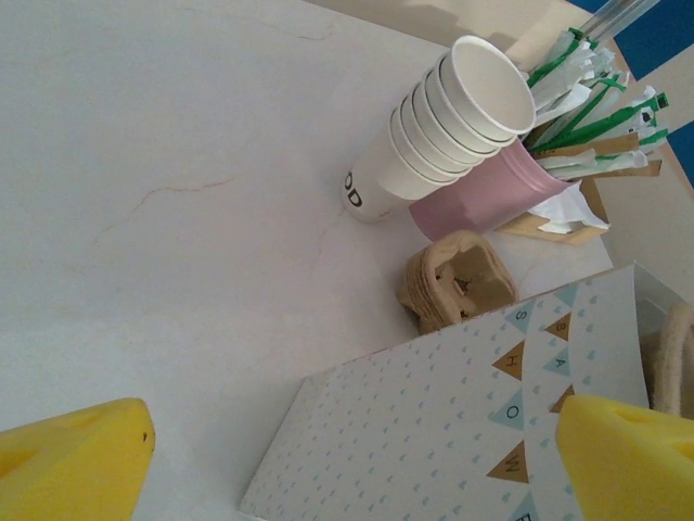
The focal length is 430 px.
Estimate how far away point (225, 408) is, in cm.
32.0
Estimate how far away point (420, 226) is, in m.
0.499
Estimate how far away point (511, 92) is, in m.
0.335
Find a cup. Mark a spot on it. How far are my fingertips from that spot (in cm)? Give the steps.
Where the fingertips would meet: at (354, 418), depth ≈ 9.4 cm
Cup: at (488, 91), depth ≈ 32.7 cm
Ahead = object depth - fingertip depth = 32.7 - 9.4 = 23.3 cm
Right of the fingertips ≈ 10.7 cm
Down from the fingertips ≈ -16.4 cm
Total distance = sqrt(ahead^2 + right^2 + down^2) = sqrt(23.3^2 + 10.7^2 + (-16.4)^2) = 30.4 cm
